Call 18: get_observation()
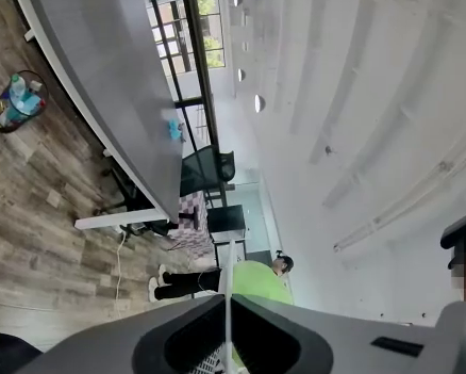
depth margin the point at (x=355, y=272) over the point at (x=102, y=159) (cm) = 139
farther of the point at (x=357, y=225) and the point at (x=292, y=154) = point at (x=292, y=154)
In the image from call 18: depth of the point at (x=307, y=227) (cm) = 429
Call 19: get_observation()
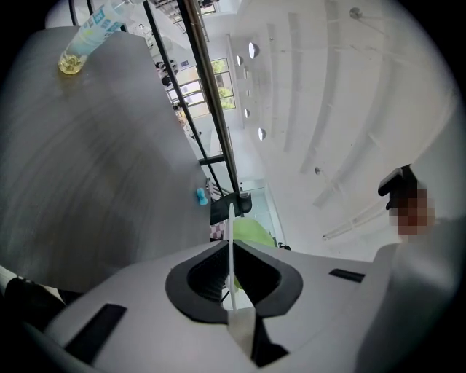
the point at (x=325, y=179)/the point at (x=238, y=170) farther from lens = point at (x=238, y=170)
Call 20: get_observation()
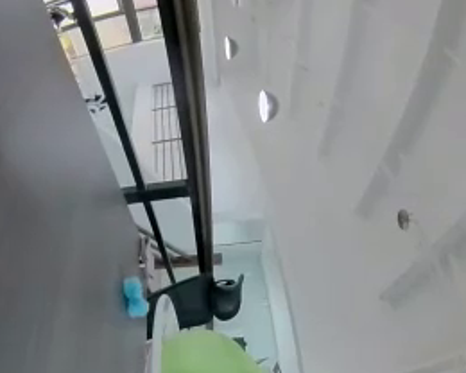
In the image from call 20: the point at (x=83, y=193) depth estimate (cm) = 49
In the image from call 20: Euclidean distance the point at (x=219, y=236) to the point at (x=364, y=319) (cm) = 304
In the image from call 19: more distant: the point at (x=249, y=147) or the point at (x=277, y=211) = point at (x=249, y=147)
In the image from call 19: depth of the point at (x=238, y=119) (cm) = 627
